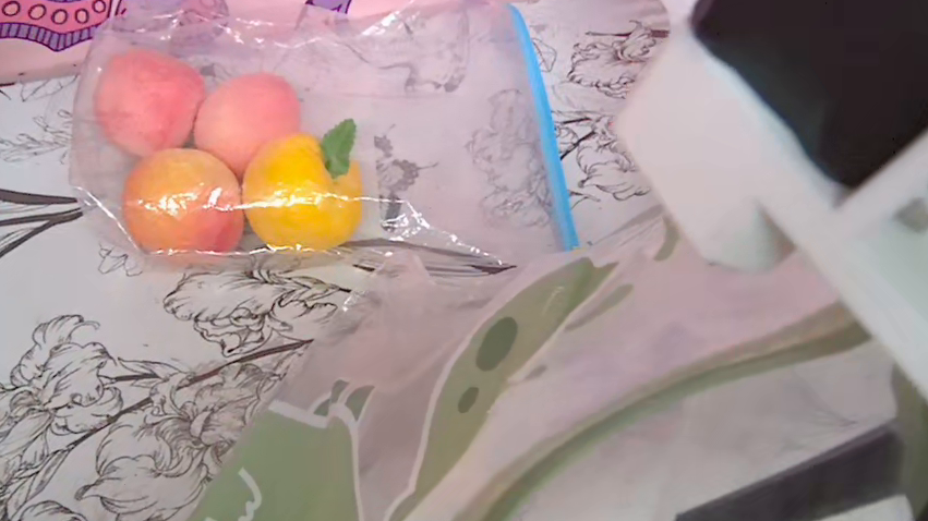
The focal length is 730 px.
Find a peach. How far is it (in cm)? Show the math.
Location: (180, 185)
Edge pixels: (122, 199), (240, 201)
Apparent span = √((240 − 122)² + (201 − 199)²) = 118 px
Real span ≈ 6.6 cm
Depth = focal length × real span / apparent span = 730 × 6.6 / 118 = 40.8 cm
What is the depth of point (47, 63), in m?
0.596
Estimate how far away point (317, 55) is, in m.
0.586
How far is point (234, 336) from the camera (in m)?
0.441
